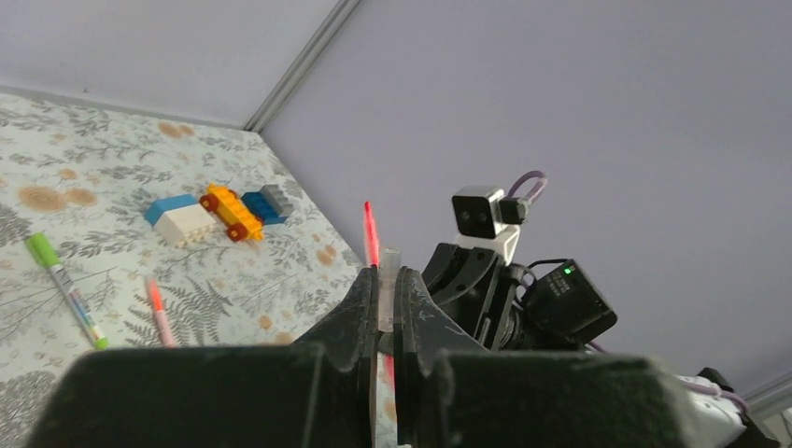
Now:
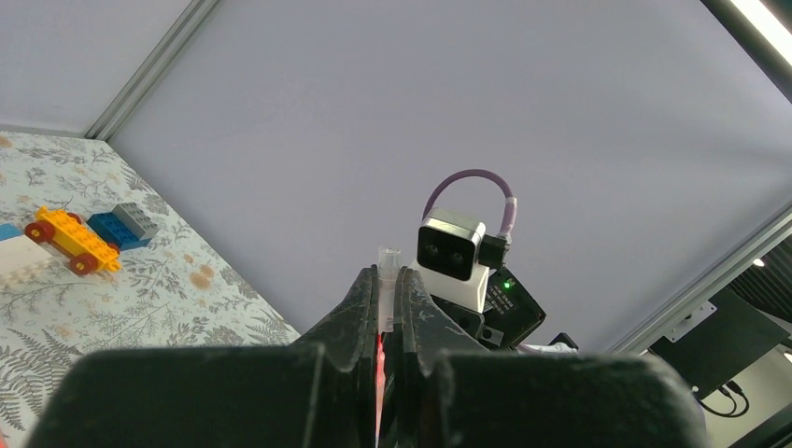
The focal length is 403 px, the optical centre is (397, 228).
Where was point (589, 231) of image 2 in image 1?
[745, 240]
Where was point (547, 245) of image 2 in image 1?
[687, 252]
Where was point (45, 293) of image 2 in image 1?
[209, 252]
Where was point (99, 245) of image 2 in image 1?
[248, 218]
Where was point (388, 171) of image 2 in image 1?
[506, 164]
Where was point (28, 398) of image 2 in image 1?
[195, 331]
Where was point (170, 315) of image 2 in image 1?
[298, 284]
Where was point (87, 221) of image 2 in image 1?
[241, 198]
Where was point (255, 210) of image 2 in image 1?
[376, 198]
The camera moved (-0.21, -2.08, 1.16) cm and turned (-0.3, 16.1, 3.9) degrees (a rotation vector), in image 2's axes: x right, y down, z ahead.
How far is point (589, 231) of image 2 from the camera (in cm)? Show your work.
In image 1: (745, 240)
Lens distortion: small
With the camera's turn undone = (745, 240) rotated by (0.3, -16.1, -3.9) degrees = (582, 220)
Shift in y = 220 - 231 = -11 px
Pixels from centre = 220 - 228 = -8 px
Depth = (focal length * move down - pixels from centre * move ahead) / shift = (403 * (-2.08) - (-8) * 1.16) / (-11) = (-838.24 - (-9.28)) / (-11) = -828.96 / (-11) = 75.4 cm
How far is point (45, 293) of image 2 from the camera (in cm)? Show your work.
In image 1: (209, 252)
Lens distortion: small
With the camera's turn undone = (209, 252) rotated by (0.3, -16.1, -3.9) degrees = (48, 274)
Shift in y = 274 - 293 = -19 px
Pixels from centre = 274 - 228 = 46 px
Depth = (focal length * move down - pixels from centre * move ahead) / shift = (403 * (-2.08) - 46 * 1.16) / (-19) = (-838.24 - 53.36) / (-19) = -891.6 / (-19) = 46.9 cm
